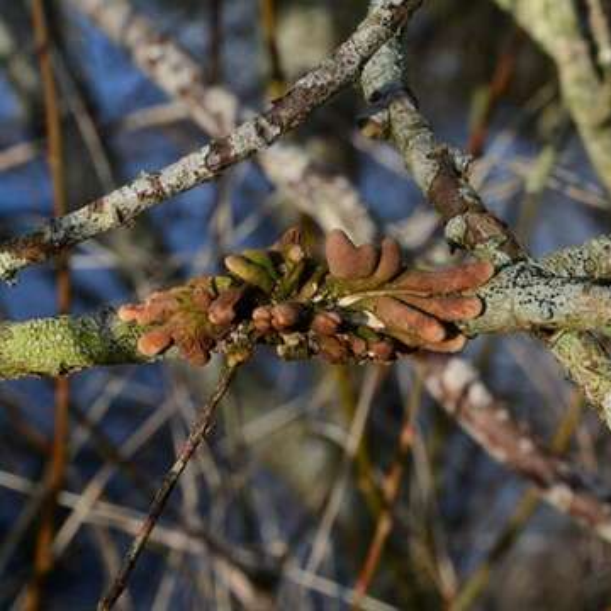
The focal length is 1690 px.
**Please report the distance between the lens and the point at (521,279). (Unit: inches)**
16.1 in, roughly.

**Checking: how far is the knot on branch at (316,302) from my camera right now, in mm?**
Approximately 410 mm.

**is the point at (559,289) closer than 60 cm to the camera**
yes

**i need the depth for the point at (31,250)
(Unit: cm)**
The depth is 40.3 cm.

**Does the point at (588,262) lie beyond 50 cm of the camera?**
no

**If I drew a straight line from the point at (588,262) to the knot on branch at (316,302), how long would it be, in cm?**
Straight line: 6.8 cm.

